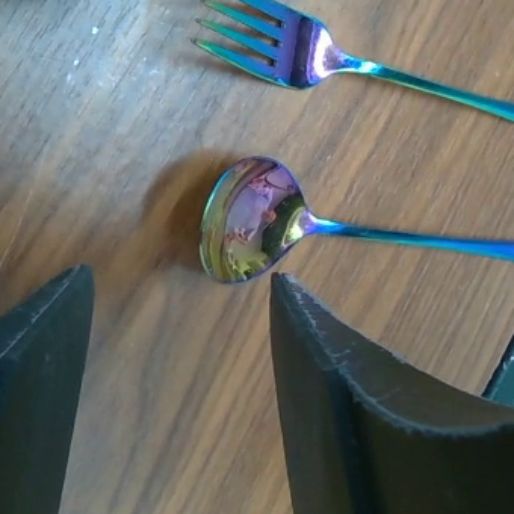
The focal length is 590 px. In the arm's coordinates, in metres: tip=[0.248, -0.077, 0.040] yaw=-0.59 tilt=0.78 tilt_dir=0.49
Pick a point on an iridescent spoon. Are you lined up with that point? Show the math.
Iridescent spoon: pixel (257, 213)
Spot straight below the gripper: (137, 252)
Gap right in the image ≈ 0.031 m
Gap up in the image ≈ 0.013 m
Image right, in the arm's axes = (cos(yaw), sin(yaw)) = (cos(-0.59), sin(-0.59)) = (0.831, -0.556)
Image up, in the arm's axes = (-sin(yaw), cos(yaw)) = (0.556, 0.831)
Move = gap right × image right + gap up × image up = 0.031 × (0.831, -0.556) + 0.013 × (0.556, 0.831) = (0.033, -0.006) m
New position = tip + move = (0.248, -0.077) + (0.033, -0.006) = (0.281, -0.083) m
Distance to move = √(0.033² + (-0.006)²) = 0.034 m
Lined up (within 0.02 m)? 0.034 ≥ 0.02, so no
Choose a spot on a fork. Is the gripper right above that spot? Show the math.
Fork: pixel (298, 50)
Spot straight below the gripper: (137, 252)
Gap right in the image ≈ 0.053 m
Gap up in the image ≈ 0.061 m
Image right, in the arm's axes = (cos(yaw), sin(yaw)) = (cos(-0.59), sin(-0.59)) = (0.831, -0.556)
Image up, in the arm's axes = (-sin(yaw), cos(yaw)) = (0.556, 0.831)
Move = gap right × image right + gap up × image up = 0.053 × (0.831, -0.556) + 0.061 × (0.556, 0.831) = (0.078, 0.021) m
New position = tip + move = (0.248, -0.077) + (0.078, 0.021) = (0.326, -0.056) m
Distance to move = √(0.078² + 0.021²) = 0.081 m
Lined up (within 0.02 m)? 0.081 ≥ 0.02, so no
